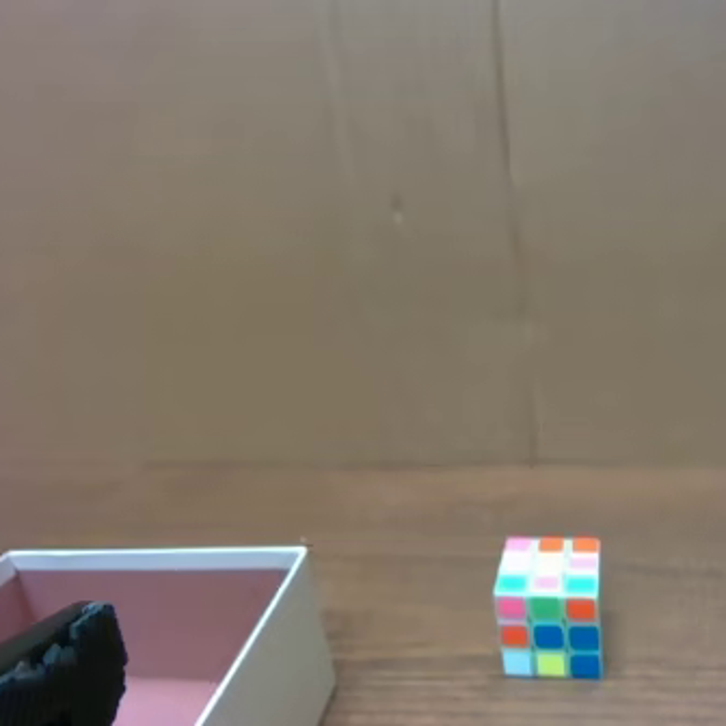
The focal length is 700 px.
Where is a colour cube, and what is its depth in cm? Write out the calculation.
Location: (549, 565)
Edges: (548, 539), (548, 677)
Span in the image = 677 − 539 = 138 px
Real span ≈ 7.6 cm
Depth = focal length × real span ÷ span in the image = 700 × 7.6 ÷ 138 = 38.6 cm
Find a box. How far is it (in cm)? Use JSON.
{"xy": [247, 593], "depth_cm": 38.6}
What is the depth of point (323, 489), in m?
0.654
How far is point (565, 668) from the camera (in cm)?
38.5
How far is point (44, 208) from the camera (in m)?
0.679
